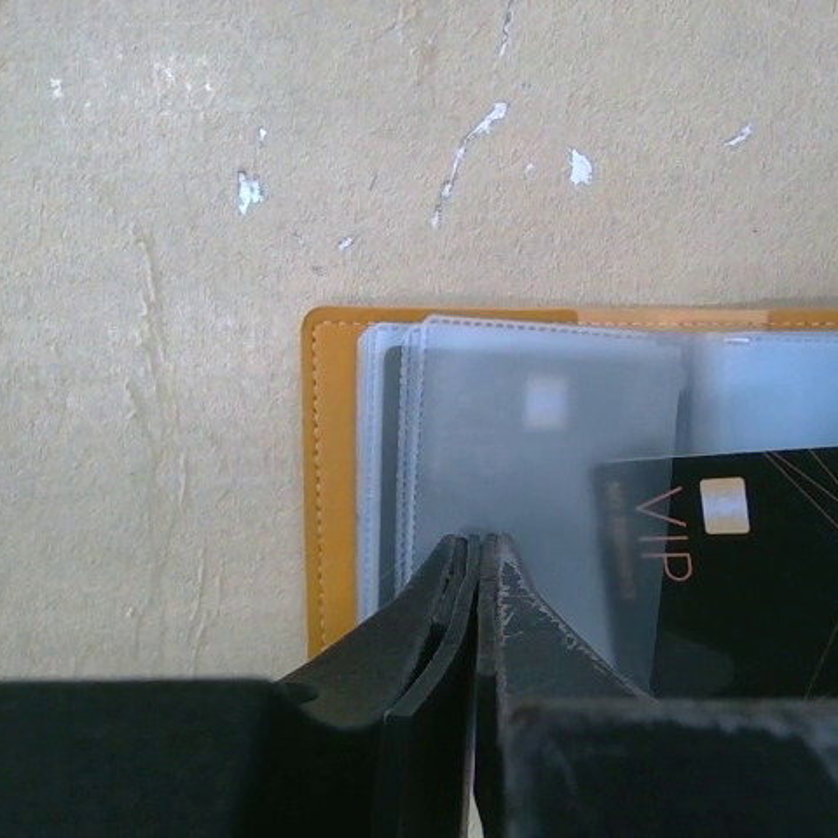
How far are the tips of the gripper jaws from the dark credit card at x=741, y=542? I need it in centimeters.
5.3 centimeters

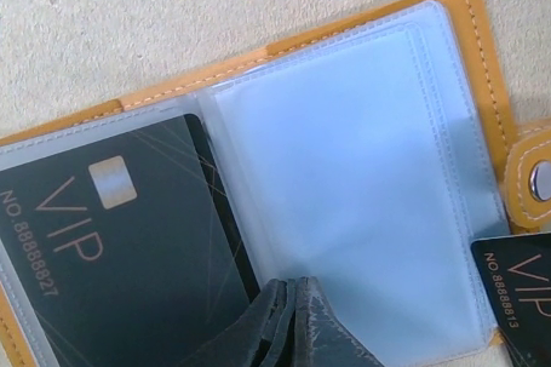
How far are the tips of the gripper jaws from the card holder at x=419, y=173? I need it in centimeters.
4.8 centimeters

